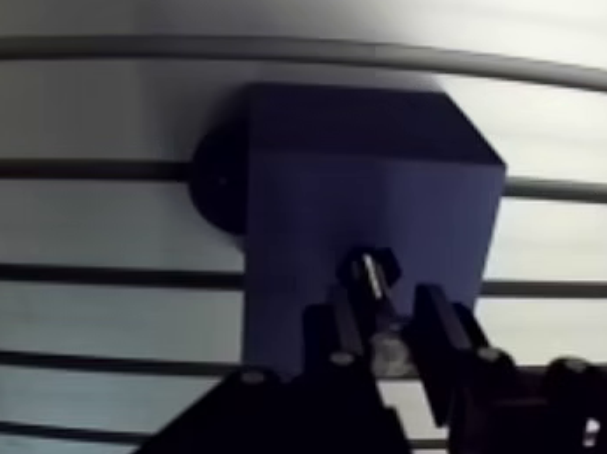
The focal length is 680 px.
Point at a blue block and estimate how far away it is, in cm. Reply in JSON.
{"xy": [360, 191], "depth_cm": 18.8}
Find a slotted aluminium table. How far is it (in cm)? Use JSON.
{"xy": [18, 106], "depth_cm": 24.6}
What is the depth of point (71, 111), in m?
0.25
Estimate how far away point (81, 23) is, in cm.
23.0
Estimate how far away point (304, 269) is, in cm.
19.9
